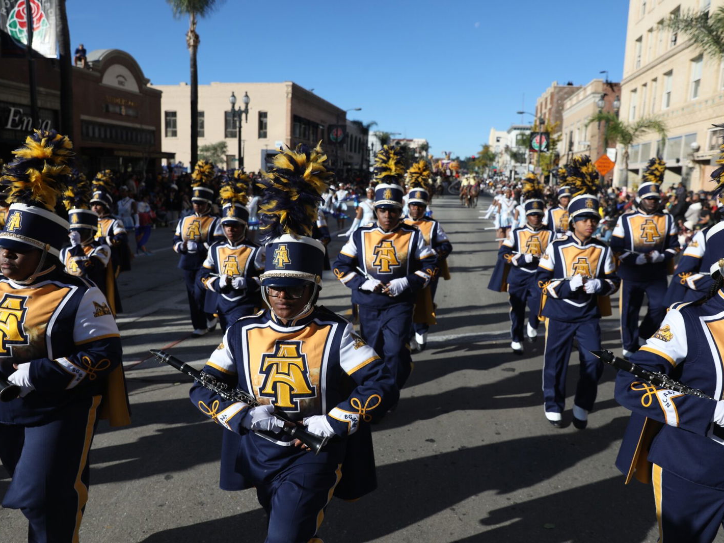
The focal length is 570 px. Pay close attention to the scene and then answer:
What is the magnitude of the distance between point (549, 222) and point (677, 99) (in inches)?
976

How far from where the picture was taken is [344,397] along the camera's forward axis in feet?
10.2

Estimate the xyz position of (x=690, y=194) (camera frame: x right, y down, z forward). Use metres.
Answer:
(11.06, -2.60, 18.96)

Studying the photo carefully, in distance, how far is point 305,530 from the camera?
2.70 metres

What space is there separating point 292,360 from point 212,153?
164 ft

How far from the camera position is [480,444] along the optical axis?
16.8 ft

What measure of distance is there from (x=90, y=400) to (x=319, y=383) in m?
1.38

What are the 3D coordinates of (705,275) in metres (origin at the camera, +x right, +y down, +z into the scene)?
(3.70, 0.05, 6.07)

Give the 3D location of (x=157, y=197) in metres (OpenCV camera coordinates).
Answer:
(-8.76, -3.17, 24.70)

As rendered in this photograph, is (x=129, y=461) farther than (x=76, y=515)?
Yes

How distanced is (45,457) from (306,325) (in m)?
1.51

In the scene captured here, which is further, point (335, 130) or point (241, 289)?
point (335, 130)

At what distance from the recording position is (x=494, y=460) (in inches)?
189

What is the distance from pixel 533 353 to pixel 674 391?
5.39m

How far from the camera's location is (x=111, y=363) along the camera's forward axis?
3.19 meters

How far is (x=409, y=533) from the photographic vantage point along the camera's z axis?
3.77 m

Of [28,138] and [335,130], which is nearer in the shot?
[28,138]

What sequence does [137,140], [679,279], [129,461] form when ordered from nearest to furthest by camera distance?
[129,461]
[679,279]
[137,140]

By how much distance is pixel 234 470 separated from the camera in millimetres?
3024

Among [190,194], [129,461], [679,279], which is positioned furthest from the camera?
[190,194]

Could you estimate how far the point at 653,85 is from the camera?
107ft

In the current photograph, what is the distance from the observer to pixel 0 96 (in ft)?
74.2

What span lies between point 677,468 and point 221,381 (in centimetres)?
229
